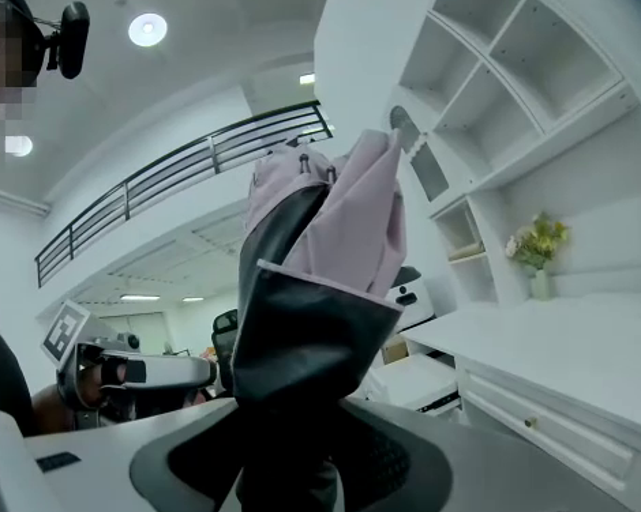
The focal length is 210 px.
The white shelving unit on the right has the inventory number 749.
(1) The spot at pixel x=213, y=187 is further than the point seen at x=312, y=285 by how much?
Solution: 225.2 cm
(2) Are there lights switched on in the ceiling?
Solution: Yes, several ceiling lights are glowing.
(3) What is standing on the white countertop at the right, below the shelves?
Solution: A vase of flowers
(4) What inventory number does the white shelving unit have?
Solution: The white shelving unit's inventory number is 749.
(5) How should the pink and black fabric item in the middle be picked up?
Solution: Grip a thick fold of the fabric firmly and lift slowly so it doesn't slip or snag.
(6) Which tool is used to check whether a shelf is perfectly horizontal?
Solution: A spirit level
